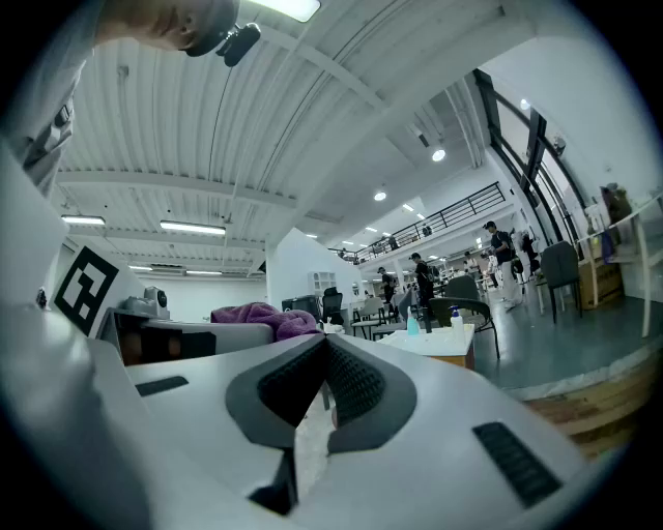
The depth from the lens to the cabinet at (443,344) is 0.65 m.
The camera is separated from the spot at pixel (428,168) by 4.51 m.
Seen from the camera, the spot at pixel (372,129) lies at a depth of 1.30 m.
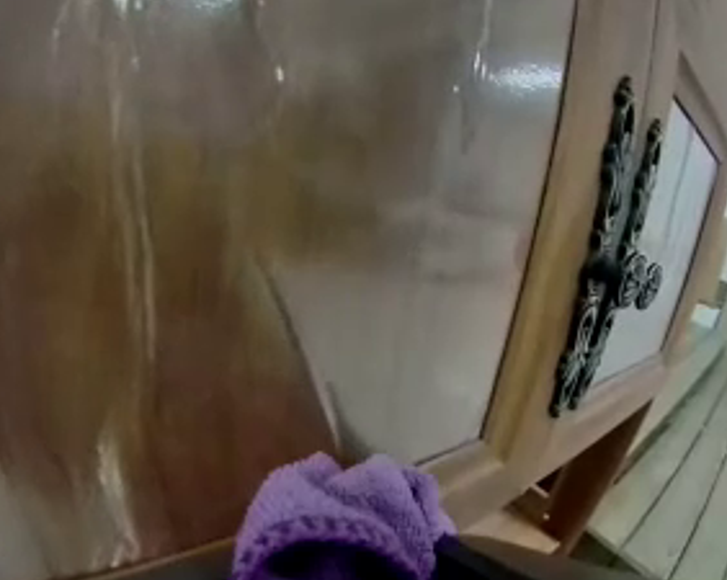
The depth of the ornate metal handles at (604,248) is 0.14 m.
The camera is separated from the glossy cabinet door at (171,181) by 0.06 m.
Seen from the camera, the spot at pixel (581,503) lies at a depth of 0.41 m.
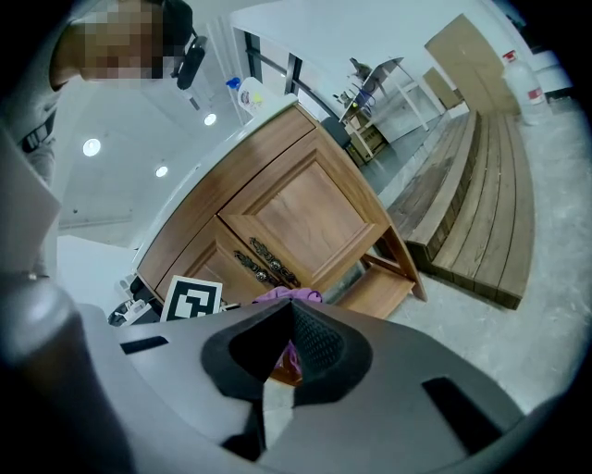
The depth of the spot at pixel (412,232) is 0.45 m.
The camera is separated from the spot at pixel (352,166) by 0.27 m.
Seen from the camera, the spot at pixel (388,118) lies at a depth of 1.41 m.
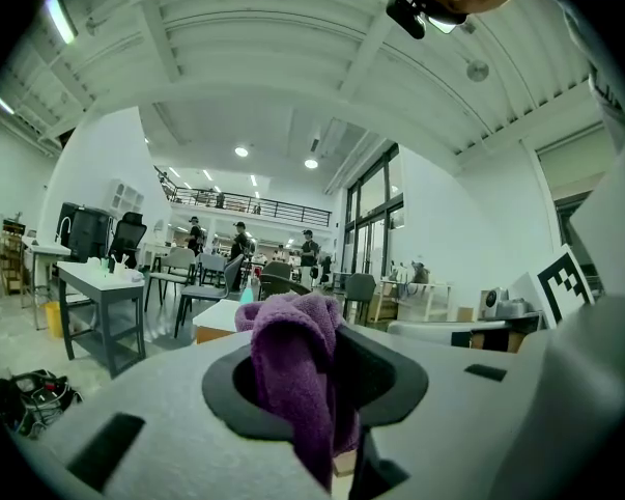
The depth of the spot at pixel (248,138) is 4.30 m.
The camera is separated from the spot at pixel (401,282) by 1.87 m.
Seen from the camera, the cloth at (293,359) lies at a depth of 0.07 m.
